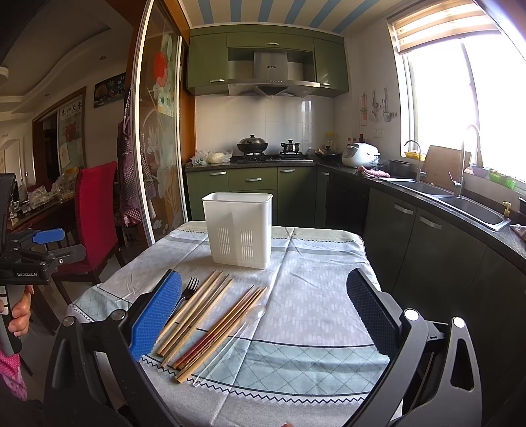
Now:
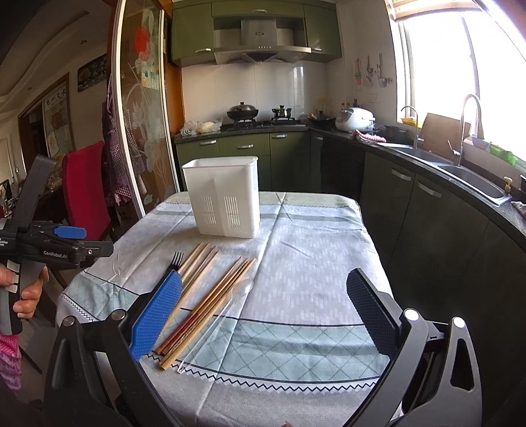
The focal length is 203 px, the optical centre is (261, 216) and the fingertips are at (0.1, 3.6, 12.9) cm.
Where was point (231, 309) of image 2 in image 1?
[245, 332]
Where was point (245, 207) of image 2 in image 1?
[259, 240]
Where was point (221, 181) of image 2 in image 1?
[238, 215]
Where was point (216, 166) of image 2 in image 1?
[234, 201]
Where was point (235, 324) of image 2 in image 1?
[248, 344]
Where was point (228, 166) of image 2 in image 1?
[245, 202]
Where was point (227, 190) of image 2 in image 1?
[243, 224]
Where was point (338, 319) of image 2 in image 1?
[342, 341]
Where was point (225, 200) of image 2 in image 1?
[241, 233]
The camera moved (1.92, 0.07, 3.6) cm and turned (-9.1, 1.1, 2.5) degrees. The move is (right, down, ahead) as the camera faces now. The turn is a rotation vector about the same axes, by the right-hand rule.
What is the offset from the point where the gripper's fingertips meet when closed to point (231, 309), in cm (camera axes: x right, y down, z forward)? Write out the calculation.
Match in image 1: (245, 332)
Lens distortion: too large to triangulate
Depth by eye ≈ 26.8 cm
Right of the camera ≈ -4.3 cm
Down from the camera ≈ 13.4 cm
From the fingertips = (right, down, depth) − fingertips = (-4.3, 13.4, 26.8) − (0.1, 3.6, 12.9) = (-4.4, 9.8, 13.9) cm
Between the fingers? no
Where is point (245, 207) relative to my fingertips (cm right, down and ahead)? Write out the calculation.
Match in image 1: (259, 240)
Lens distortion: too large to triangulate
Depth by eye ≈ 38.0 cm
Right of the camera ≈ -3.1 cm
Down from the camera ≈ -1.9 cm
From the fingertips = (right, down, depth) − fingertips = (-3.1, -1.9, 38.0) − (0.1, 3.6, 12.9) = (-3.2, -5.5, 25.1) cm
Between the fingers? no
